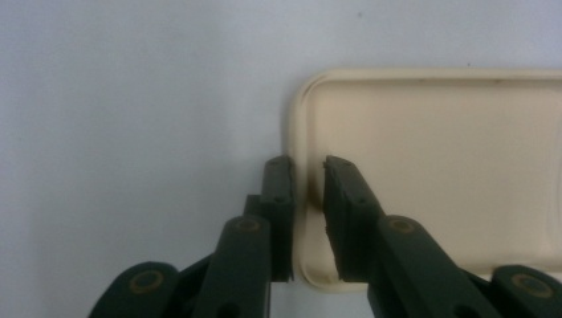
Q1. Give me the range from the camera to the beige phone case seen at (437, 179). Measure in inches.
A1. 4.7 in

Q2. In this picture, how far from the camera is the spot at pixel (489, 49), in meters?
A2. 0.113 m

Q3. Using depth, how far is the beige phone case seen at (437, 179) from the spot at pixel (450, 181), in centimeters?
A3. 0.6 cm

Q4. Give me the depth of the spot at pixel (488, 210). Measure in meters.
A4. 0.123 m

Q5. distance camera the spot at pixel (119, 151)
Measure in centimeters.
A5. 10.5 cm

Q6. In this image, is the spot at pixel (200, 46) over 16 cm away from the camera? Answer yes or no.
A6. no

